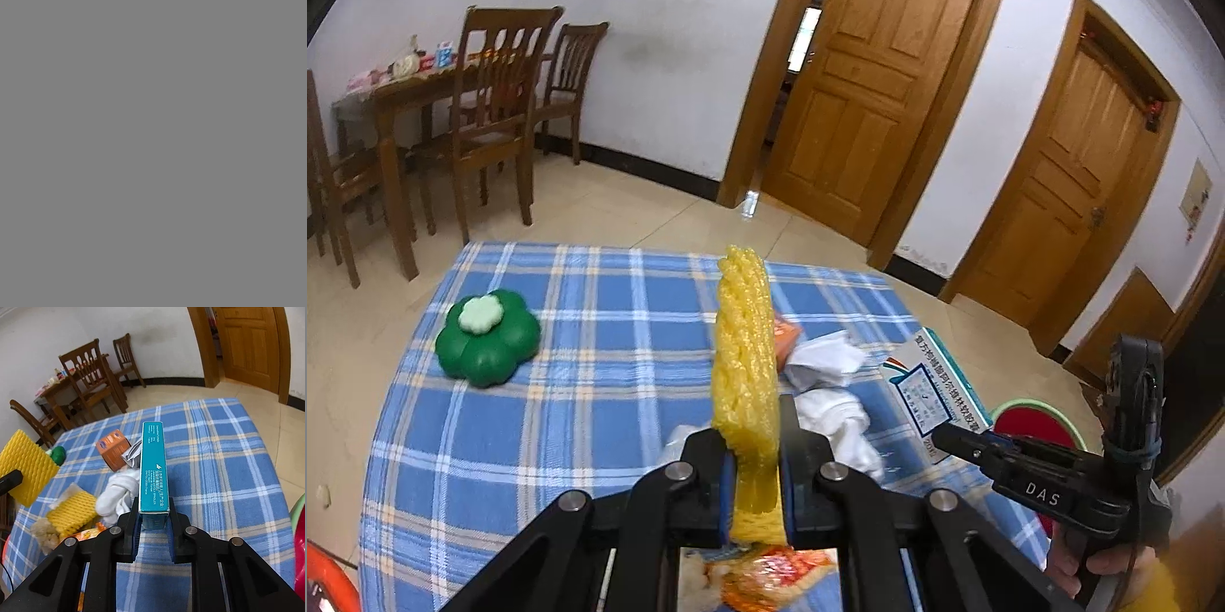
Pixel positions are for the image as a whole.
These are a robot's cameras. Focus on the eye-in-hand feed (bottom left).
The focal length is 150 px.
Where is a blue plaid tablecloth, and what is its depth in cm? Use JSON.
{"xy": [219, 466], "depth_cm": 19.2}
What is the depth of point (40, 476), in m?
0.151
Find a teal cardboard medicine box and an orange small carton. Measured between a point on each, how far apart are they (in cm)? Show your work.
Teal cardboard medicine box: pixel (153, 471), depth ~ 10.5 cm
Orange small carton: pixel (113, 452), depth ~ 22.7 cm
Difference in the image plane ~ 6.7 cm
Depth difference = 22.7 - 10.5 = 12.2 cm
Total distance = sqrt(difference in the image plane**2 + depth difference**2) = sqrt(6.7**2 + 12.2**2) = 13.9 cm
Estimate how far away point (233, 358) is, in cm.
131.3
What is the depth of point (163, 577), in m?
0.122
